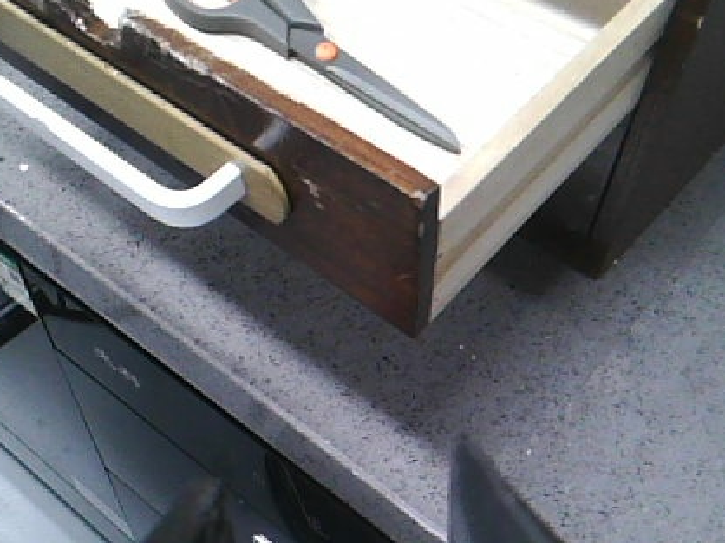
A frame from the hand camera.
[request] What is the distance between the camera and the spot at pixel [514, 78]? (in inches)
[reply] Roughly 15.2 in from the viewpoint.
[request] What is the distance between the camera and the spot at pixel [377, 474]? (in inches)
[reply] Roughly 15.4 in from the viewpoint.
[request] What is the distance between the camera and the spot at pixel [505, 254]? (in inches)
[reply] Roughly 18.8 in from the viewpoint.
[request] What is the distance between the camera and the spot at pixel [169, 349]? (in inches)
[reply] Roughly 17.9 in from the viewpoint.
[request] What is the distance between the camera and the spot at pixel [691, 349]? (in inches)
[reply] Roughly 17.4 in from the viewpoint.
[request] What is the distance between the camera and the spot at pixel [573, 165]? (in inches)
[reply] Roughly 14.1 in from the viewpoint.
